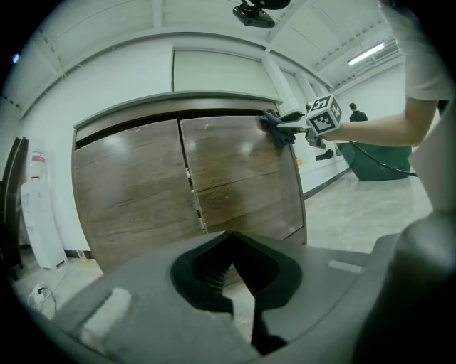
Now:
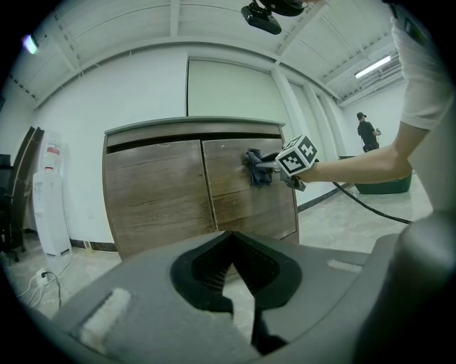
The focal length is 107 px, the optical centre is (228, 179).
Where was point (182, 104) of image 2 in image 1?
hidden
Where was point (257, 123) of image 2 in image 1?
[250, 99]
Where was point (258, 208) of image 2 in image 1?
[257, 203]
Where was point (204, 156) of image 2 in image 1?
[182, 139]
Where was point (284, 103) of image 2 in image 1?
[277, 90]
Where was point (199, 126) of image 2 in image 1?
[176, 104]
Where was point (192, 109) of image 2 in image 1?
hidden
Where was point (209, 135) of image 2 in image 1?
[190, 113]
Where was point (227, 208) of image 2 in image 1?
[218, 205]
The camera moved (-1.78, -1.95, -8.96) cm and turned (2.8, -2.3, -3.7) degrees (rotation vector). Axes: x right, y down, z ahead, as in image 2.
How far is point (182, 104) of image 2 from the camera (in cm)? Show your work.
Same point in image 1: hidden, so can't triangulate
Estimated depth ≈ 86.6 cm
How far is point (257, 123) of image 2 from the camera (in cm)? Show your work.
Same point in image 1: (250, 99)
Lens distortion: too large to triangulate
Estimated depth ≈ 43.0 cm
